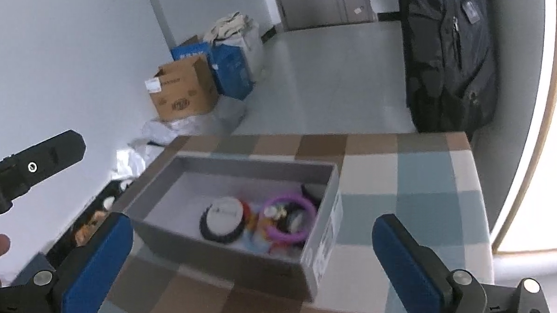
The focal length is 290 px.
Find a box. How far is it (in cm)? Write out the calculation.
Position in the image: (182, 88)
Edges: (151, 100), (212, 79)
Span in pixels = √((212 − 151)² + (100 − 79)²) = 65 px
Actual span ≈ 29.2 cm
Distance from the camera = focal length × actual span ÷ span in pixels = 290 × 29.2 ÷ 65 = 130.3 cm
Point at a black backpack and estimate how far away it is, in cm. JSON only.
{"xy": [449, 52], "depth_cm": 35.4}
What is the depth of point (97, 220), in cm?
87.5
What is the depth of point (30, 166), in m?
0.108
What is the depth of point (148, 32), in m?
1.279
